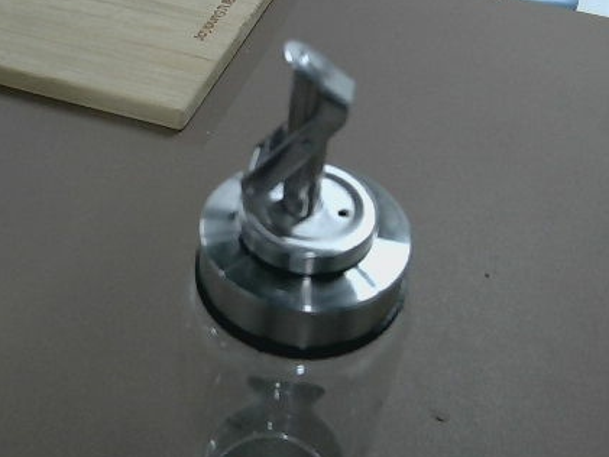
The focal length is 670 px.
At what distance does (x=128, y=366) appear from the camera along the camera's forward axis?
31.3 centimetres

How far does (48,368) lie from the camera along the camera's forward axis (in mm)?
309

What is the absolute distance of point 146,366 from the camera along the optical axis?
0.315 meters

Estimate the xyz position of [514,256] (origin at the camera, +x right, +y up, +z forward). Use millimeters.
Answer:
(118, -16, 386)

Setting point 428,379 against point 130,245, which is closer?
point 428,379

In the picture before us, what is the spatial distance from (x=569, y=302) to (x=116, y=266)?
24.2cm

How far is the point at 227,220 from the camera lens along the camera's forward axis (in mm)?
157

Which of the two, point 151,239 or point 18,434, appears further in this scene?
point 151,239

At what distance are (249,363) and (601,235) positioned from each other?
312 mm

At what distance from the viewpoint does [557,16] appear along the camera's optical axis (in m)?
0.586

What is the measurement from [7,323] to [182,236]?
0.101 metres

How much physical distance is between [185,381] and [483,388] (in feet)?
0.460

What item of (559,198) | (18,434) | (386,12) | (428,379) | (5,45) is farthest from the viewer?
(386,12)

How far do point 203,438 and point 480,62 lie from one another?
0.418 metres

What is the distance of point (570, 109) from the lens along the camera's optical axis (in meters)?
0.492

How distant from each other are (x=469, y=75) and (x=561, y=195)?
5.27 inches

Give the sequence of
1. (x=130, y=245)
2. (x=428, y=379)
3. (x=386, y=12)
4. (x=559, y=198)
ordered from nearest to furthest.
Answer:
(x=428, y=379) < (x=130, y=245) < (x=559, y=198) < (x=386, y=12)

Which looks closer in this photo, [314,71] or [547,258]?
[314,71]

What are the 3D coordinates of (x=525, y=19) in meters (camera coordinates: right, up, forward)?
(0.190, 0.180, 0.580)

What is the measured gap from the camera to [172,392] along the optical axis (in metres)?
0.307

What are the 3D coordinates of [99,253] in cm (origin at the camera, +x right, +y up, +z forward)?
(-11.2, -1.4, 35.8)

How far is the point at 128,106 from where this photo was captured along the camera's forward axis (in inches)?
17.07

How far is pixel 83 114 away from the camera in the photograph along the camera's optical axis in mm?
438
